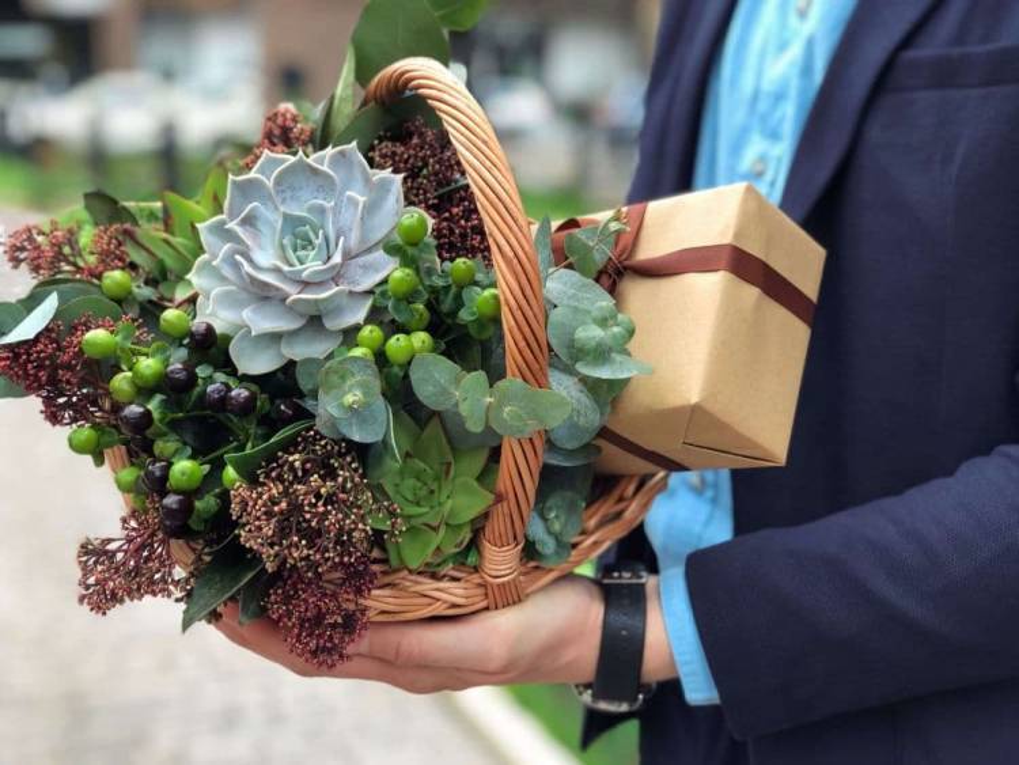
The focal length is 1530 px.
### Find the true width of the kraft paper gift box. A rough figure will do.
about 131 mm

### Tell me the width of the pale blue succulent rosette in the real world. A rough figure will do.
about 106 mm

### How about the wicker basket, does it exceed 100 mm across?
yes

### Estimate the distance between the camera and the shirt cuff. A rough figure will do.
about 767 mm

